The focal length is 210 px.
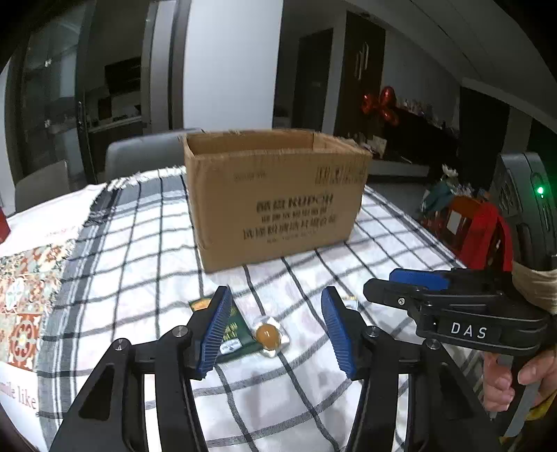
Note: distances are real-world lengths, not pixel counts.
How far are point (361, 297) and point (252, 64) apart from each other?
4.645 feet

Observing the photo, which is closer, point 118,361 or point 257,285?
point 118,361

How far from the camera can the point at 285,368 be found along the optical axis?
6.97 inches

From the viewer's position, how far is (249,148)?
0.327 metres

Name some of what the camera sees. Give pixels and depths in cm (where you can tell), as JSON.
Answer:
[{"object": "patterned mat", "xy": [24, 278]}, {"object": "green snack packet", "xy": [232, 330]}, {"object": "open cardboard box", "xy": [275, 195], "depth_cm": 23.1}, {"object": "red chair", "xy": [477, 229]}, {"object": "clear-wrapped orange jelly", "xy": [269, 336]}]

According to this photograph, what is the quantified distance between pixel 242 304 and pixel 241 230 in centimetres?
8.5

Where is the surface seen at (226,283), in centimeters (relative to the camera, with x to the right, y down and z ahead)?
(-6.1, 5.9, 25.8)

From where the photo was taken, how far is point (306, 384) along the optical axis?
0.164 meters

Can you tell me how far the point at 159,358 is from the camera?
2.38 inches

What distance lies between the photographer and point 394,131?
7.806 ft

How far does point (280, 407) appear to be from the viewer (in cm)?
14.4

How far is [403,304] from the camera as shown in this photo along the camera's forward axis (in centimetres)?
11.8

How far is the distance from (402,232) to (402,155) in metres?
3.038

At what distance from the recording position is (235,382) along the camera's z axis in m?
0.161

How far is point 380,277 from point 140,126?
340.4 centimetres

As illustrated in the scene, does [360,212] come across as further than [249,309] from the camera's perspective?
Yes

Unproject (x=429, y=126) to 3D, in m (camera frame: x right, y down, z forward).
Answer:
(2.528, -1.812, 2.491)
